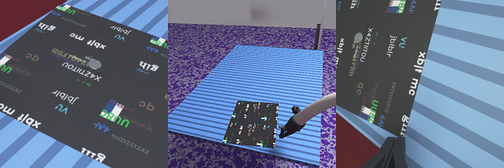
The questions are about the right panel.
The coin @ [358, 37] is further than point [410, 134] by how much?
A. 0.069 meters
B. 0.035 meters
A
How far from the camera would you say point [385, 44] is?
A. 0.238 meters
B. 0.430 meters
A
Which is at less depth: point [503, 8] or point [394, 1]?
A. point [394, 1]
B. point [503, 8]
B
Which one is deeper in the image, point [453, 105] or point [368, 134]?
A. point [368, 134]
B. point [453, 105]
A
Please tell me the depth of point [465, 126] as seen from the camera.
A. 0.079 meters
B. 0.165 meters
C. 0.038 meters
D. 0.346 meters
B
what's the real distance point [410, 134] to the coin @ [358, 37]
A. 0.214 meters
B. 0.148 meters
A
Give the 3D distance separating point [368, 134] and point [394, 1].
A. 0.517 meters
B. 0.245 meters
B
